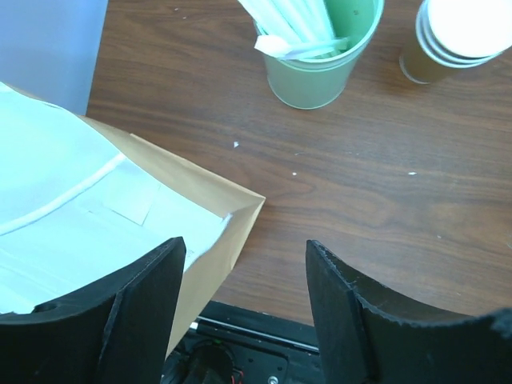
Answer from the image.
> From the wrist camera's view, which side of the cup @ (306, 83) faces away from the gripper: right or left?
Right.
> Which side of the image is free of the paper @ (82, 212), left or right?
Right.
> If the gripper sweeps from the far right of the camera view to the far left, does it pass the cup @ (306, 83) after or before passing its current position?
Before.
